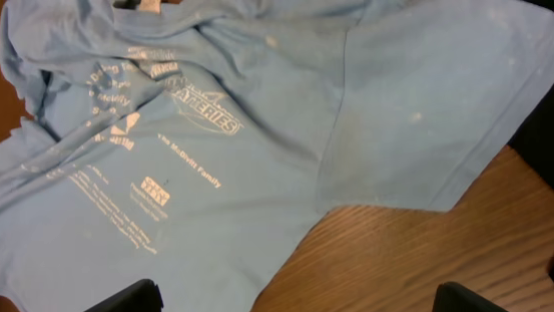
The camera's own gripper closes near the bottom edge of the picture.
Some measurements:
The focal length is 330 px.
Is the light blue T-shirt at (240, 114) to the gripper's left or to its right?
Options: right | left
left

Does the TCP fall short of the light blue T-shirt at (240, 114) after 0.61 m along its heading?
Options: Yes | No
No

